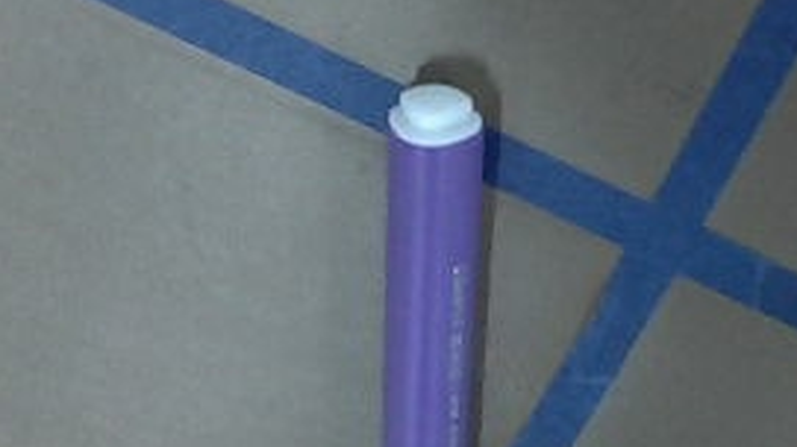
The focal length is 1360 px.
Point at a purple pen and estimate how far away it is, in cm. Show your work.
Pixel: (436, 148)
Edge pixels: (384, 410), (470, 412)
Apparent size = sqrt((470 - 384)^2 + (412 - 410)^2) = 86 px
Real size ≈ 1.5 cm
Distance from the camera = focal length * real size / apparent size = 1360 * 1.5 / 86 = 23.7 cm
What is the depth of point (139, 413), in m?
0.261
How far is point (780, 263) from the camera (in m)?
0.241
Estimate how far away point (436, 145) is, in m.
0.220
